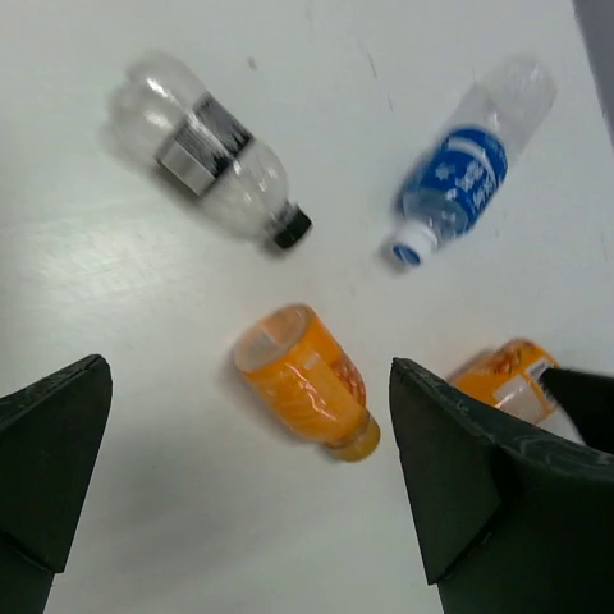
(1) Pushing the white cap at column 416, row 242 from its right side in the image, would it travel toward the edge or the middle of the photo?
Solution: the middle
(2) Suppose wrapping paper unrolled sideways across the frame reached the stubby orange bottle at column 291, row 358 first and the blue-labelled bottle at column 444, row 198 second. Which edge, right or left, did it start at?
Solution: left
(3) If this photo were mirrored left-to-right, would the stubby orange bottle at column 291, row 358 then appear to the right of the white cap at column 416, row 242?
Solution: yes
